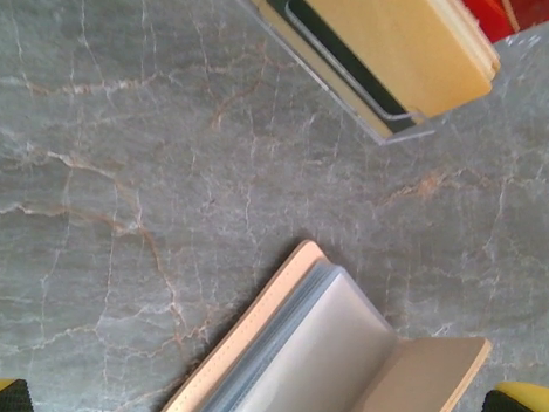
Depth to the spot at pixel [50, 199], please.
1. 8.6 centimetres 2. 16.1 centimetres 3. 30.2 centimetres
2.
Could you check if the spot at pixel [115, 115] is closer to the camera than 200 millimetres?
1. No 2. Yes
2.
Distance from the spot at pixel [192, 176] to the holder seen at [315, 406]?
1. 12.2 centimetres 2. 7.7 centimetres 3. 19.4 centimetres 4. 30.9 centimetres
1.
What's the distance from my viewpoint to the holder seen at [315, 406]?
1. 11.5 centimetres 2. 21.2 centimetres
2.
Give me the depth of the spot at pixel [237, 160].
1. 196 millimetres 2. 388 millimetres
1.
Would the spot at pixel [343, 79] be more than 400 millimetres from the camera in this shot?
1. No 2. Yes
1.
